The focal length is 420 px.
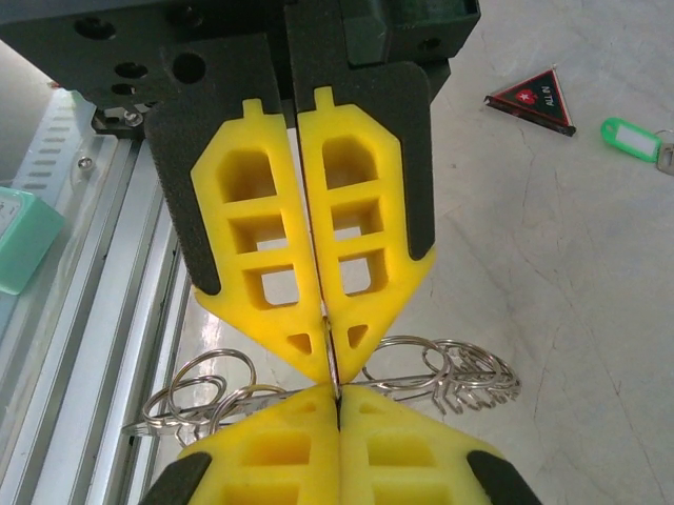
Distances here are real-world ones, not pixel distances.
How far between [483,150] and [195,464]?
296 millimetres

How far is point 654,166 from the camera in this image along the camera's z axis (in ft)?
0.961

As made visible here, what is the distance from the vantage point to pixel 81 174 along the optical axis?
0.305 m

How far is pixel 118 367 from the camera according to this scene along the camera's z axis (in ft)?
0.803

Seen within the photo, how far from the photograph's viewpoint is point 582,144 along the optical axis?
0.303 metres

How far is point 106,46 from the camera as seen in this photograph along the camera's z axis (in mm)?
81

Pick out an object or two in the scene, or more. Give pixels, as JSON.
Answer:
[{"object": "thin silver looped-metal keyring", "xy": [452, 374]}]

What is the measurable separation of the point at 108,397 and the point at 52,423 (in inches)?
1.29

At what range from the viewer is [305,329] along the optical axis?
9.1 centimetres

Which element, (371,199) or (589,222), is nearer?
(371,199)

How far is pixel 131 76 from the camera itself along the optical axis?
0.297 ft

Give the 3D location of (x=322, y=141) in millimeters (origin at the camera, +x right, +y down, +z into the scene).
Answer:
(-2, -22, 82)

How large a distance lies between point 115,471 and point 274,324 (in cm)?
19.6

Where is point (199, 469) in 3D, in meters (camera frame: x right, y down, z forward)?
(-0.019, 0.032, 0.060)

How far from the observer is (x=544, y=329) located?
24.5 cm

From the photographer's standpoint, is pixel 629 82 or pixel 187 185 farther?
pixel 629 82

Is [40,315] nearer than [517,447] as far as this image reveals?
No

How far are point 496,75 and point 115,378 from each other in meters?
0.355
